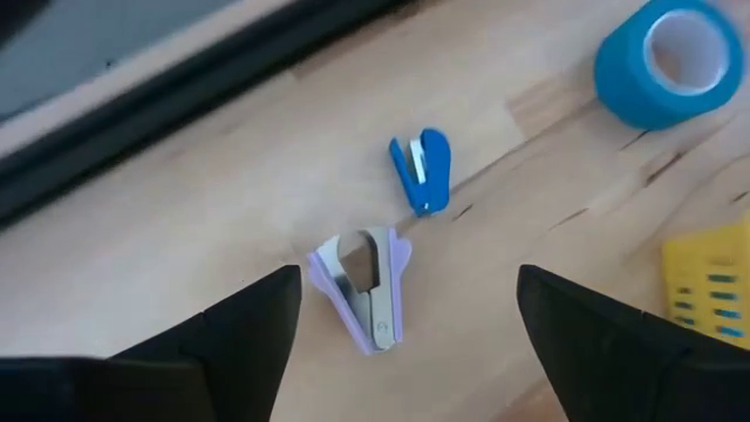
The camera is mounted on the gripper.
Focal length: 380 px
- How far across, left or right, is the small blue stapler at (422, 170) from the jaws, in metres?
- 0.010 m right
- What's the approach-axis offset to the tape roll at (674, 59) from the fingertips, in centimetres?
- Approx. 11.8 cm
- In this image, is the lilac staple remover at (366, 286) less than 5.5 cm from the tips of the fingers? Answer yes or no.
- No
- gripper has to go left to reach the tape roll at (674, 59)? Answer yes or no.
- No
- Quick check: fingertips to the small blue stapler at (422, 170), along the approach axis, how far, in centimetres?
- Approx. 7.5 cm
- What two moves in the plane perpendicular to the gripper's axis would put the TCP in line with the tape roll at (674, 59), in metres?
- 0.146 m right / 0.065 m up
